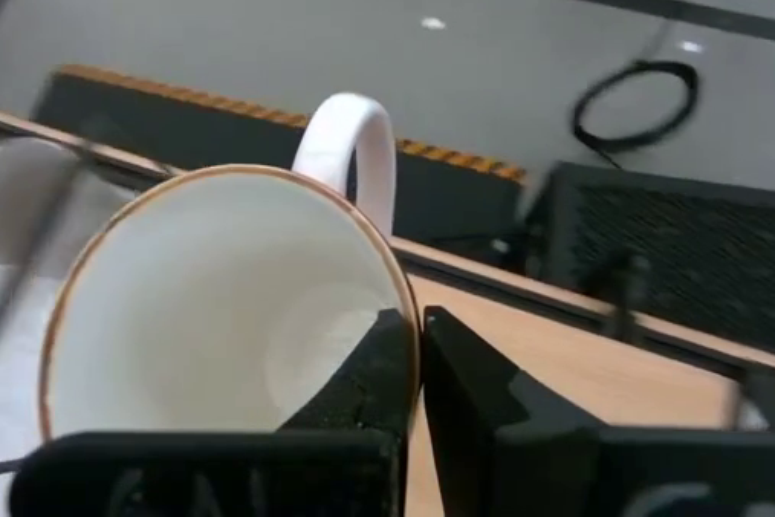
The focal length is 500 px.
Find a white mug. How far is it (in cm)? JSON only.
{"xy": [234, 280], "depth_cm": 13.3}
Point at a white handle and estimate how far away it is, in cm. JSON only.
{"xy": [349, 126], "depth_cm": 13.1}
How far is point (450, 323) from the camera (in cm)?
9.6
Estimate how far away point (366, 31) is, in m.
1.490
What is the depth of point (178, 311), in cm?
13.0
